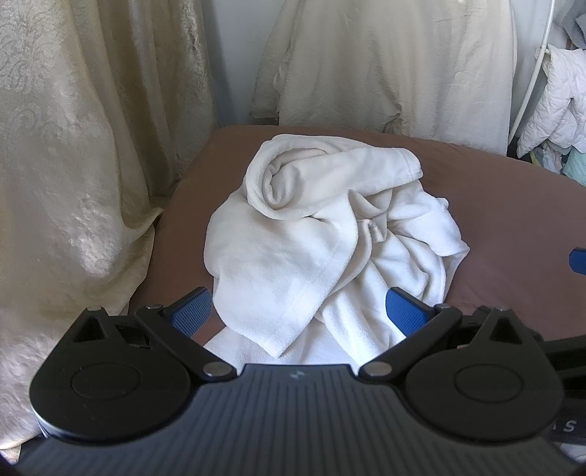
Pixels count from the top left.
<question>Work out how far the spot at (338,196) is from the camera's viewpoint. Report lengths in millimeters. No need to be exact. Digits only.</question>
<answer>426</answer>
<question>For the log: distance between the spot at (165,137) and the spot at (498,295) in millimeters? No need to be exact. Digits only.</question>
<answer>1052</answer>
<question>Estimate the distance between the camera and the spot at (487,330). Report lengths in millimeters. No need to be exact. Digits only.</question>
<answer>71</answer>
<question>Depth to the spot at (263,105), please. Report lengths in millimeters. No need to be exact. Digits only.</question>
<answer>1169</answer>
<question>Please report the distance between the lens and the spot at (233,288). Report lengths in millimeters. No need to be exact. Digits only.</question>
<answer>405</answer>
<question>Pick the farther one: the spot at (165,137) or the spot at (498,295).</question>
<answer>spot at (165,137)</answer>
